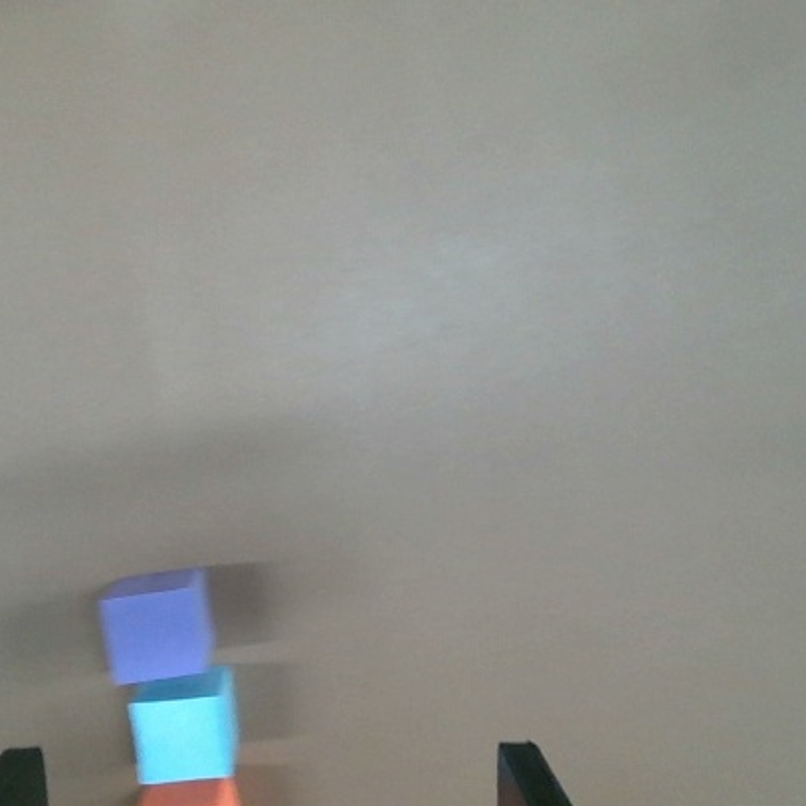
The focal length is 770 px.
the purple block at pixel (159, 624) side relative to gripper (left/right) - left
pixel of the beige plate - beige plate not found
